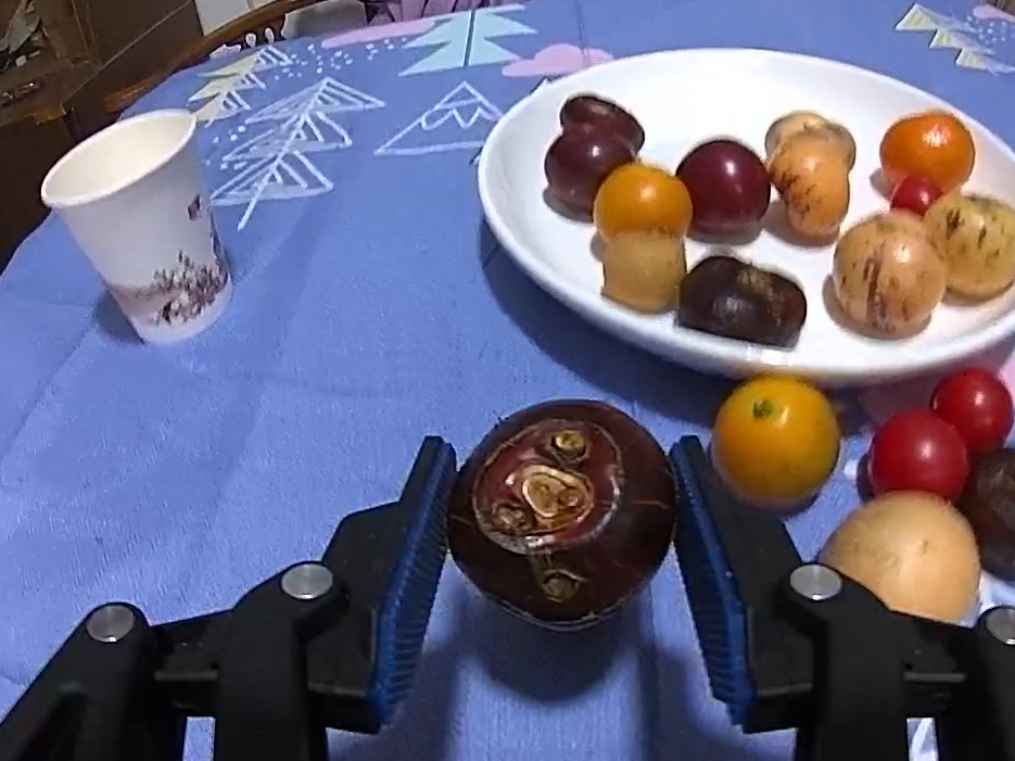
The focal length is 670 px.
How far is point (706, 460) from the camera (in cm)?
11.0
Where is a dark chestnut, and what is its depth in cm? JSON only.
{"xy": [566, 499], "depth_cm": 10.4}
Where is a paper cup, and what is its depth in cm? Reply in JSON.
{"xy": [131, 191], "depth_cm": 20.7}
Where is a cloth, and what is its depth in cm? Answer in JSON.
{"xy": [71, 466], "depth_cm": 20.1}
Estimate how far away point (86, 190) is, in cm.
23.6
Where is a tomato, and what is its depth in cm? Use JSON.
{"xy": [976, 402], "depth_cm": 17.5}
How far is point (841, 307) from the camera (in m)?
0.23
